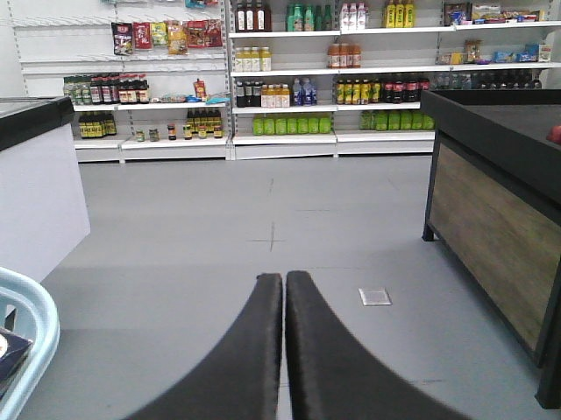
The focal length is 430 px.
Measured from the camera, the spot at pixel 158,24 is 3772 mm away.
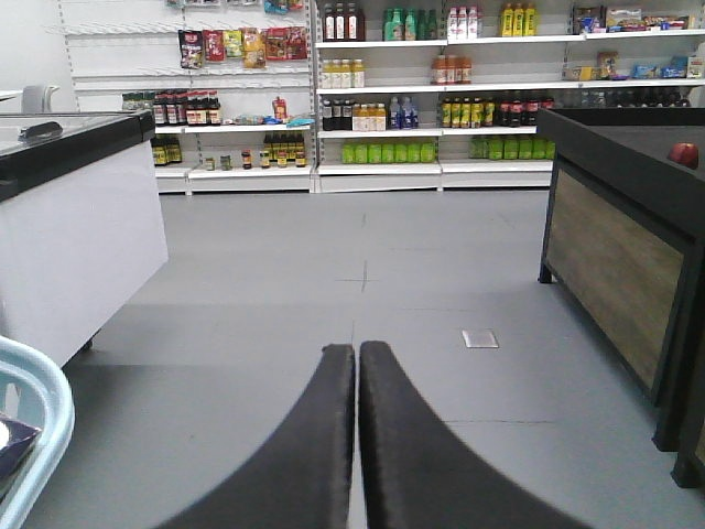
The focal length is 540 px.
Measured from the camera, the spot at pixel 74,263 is 1370 mm away.
